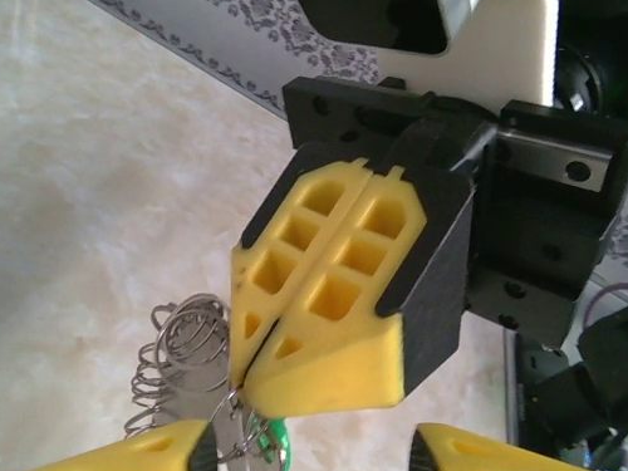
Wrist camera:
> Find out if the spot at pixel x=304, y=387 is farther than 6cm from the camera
Yes
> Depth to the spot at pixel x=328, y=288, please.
Approximately 11.8cm
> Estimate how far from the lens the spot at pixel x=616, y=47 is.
Approximately 18.0cm
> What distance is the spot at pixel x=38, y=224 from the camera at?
Approximately 36.9cm
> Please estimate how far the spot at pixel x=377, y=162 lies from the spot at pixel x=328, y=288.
Approximately 3.7cm
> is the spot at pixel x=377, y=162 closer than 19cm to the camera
Yes
